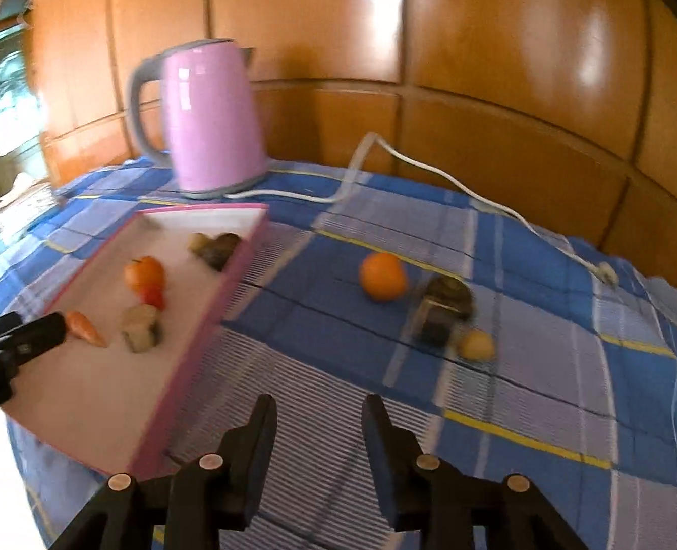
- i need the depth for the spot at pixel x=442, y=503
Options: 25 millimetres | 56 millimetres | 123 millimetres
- 56 millimetres
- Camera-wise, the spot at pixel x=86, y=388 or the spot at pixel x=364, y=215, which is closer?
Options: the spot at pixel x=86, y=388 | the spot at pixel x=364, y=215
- the spot at pixel x=86, y=388
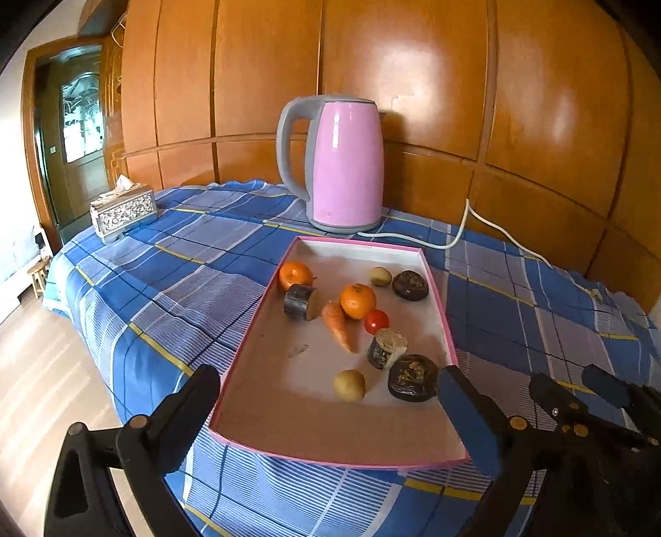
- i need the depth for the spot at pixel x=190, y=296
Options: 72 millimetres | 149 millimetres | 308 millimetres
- 308 millimetres
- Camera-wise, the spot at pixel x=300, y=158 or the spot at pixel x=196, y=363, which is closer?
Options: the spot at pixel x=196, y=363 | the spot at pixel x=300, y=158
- the spot at pixel x=196, y=363
